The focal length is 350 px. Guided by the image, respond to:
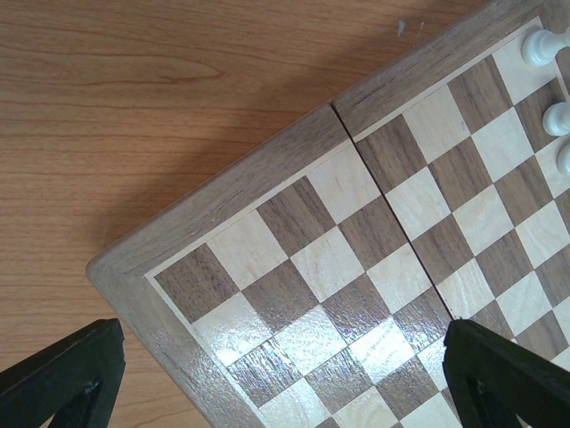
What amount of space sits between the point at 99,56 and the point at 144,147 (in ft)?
0.160

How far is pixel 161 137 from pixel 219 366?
0.123 meters

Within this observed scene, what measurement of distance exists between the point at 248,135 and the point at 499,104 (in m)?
0.136

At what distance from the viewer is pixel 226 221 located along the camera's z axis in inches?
6.66

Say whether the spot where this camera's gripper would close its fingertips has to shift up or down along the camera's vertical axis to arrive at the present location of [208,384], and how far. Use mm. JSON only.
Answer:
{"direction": "down", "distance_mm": 53}

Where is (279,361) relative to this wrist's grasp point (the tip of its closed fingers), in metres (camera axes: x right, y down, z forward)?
(-0.002, 0.043, 0.090)

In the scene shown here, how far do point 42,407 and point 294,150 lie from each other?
135 millimetres

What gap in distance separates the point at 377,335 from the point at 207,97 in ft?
0.520

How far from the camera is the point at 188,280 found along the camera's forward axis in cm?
17.0

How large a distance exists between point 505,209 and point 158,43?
0.683ft

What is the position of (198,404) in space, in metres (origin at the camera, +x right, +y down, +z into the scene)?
(-0.044, 0.098, 0.181)

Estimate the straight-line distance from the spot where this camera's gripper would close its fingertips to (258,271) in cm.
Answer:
8.2

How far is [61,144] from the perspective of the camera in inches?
6.89

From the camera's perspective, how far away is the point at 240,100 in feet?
0.612

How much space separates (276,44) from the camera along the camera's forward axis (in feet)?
0.609

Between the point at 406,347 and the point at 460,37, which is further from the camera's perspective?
the point at 406,347

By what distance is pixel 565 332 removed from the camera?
216 mm

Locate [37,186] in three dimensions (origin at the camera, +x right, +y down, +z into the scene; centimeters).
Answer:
(-12.4, -1.5, 17.6)

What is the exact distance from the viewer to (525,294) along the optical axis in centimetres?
20.6

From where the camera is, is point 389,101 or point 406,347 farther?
point 406,347

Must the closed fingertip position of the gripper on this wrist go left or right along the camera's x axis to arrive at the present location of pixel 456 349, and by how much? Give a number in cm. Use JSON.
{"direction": "right", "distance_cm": 4.4}

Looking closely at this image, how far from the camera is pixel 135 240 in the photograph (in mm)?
164

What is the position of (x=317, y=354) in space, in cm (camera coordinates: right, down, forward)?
(1.9, 7.5, 18.8)

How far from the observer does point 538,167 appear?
19.5 cm
